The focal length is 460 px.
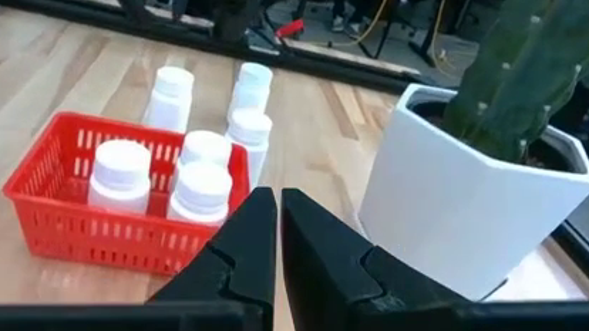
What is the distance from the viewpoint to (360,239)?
0.082 m

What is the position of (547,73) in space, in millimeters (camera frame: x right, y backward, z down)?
(154, -297, -57)

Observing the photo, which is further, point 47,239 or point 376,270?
point 47,239

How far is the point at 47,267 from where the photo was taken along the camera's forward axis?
29.1 centimetres

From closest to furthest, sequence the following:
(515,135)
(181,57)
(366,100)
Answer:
(515,135), (181,57), (366,100)

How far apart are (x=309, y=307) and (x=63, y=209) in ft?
0.786

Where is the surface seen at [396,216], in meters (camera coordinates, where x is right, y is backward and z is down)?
(0.073, -0.352, 0.037)

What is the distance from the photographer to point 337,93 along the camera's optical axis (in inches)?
28.31

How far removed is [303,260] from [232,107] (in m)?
0.454

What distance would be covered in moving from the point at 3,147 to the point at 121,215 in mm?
181

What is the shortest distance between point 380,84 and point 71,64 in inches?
19.03

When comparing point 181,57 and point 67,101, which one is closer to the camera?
point 67,101

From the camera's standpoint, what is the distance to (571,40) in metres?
0.286

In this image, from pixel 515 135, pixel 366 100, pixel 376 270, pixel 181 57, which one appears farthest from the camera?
pixel 366 100

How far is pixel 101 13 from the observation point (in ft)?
2.220

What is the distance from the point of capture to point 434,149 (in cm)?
31.0

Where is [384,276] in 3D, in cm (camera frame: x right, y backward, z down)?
(1.3, -6.8, 1.6)

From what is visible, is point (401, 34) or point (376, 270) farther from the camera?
point (401, 34)

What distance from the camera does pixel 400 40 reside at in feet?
13.034

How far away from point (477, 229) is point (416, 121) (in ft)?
0.258

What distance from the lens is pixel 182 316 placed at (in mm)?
34

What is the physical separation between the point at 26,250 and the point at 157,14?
51.2cm

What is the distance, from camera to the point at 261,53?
72.6 cm
